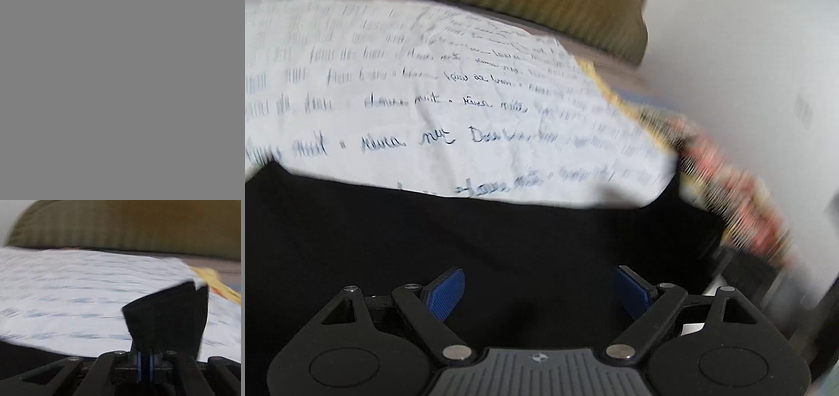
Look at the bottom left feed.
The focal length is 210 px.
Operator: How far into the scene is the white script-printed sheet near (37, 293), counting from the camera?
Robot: 42.4 cm
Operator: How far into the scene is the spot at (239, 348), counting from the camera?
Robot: 30.4 cm
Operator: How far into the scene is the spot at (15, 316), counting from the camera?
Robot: 32.9 cm
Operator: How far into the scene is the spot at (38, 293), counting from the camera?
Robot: 42.4 cm
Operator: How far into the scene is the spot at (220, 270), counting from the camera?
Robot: 100.1 cm
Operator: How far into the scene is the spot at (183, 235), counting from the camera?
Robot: 122.2 cm
